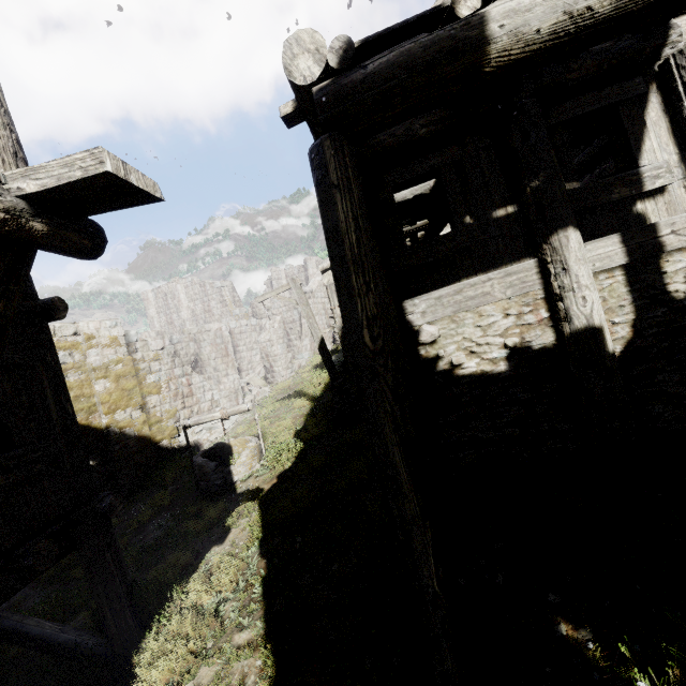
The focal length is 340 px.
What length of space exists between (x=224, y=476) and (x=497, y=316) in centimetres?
843

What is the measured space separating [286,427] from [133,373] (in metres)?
6.68

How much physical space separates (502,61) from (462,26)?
423mm

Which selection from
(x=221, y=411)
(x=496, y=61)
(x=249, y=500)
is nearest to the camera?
(x=496, y=61)

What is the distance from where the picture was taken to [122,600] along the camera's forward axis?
478 centimetres

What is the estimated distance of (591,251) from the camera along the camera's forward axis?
4605mm

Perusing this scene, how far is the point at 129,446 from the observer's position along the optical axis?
13078mm

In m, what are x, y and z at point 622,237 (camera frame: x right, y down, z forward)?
(3.70, -1.40, 4.55)

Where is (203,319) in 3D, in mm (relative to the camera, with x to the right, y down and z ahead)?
(-13177, -2171, 32312)

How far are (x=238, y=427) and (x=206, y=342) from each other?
188 inches

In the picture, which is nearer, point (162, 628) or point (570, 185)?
point (570, 185)

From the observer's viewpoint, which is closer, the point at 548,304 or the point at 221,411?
the point at 548,304

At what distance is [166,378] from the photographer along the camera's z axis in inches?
597

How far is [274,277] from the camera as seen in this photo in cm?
3800

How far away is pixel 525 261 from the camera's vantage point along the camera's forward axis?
4750 millimetres

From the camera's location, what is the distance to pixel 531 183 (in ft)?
14.9

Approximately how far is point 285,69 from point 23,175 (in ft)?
7.44

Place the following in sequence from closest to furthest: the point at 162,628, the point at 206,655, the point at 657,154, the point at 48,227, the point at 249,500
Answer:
1. the point at 48,227
2. the point at 206,655
3. the point at 657,154
4. the point at 162,628
5. the point at 249,500

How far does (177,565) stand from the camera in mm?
6656

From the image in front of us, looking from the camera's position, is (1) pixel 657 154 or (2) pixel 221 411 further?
(2) pixel 221 411

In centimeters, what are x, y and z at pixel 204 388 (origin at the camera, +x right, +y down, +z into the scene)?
(-678, 223, 1677)

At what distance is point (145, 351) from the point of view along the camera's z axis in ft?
47.7

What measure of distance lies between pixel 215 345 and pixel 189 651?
46.7ft
